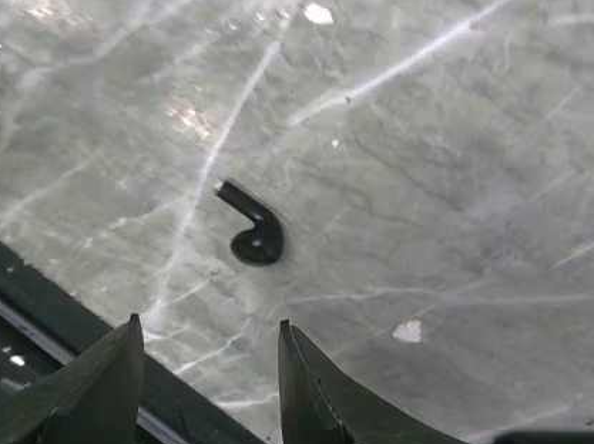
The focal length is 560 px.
Give me the fingertip distance to the black earbud at 255,239. Don't use digits.
Answer:
Fifty-two millimetres
